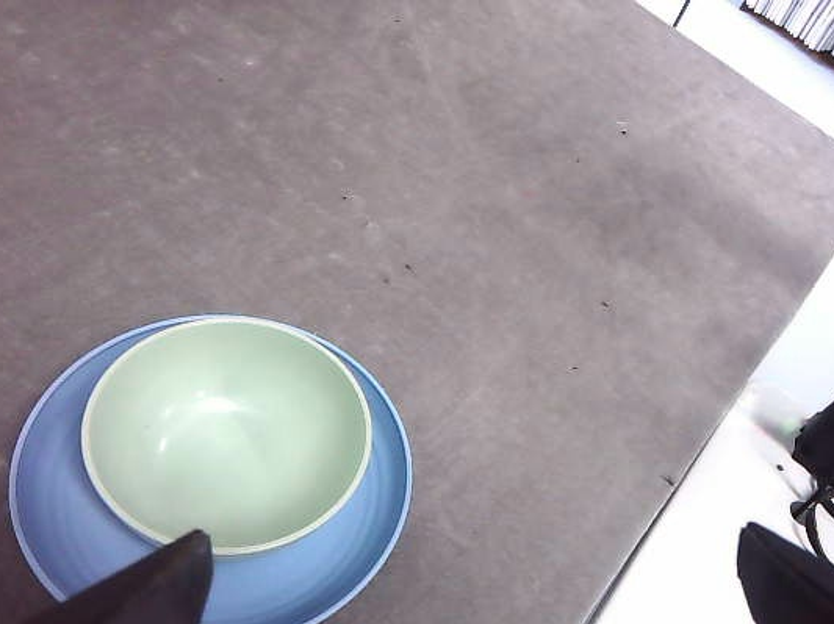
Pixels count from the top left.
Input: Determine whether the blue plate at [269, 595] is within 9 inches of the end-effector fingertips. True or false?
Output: false
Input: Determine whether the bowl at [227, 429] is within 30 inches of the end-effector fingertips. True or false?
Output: true
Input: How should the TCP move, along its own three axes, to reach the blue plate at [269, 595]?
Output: left: 4.3 inches; down: 6.5 inches; forward: 8.0 inches
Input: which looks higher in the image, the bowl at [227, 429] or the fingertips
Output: the bowl at [227, 429]
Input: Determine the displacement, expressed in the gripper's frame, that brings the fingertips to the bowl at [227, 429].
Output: left: 5.9 inches; down: 4.2 inches; forward: 10.9 inches
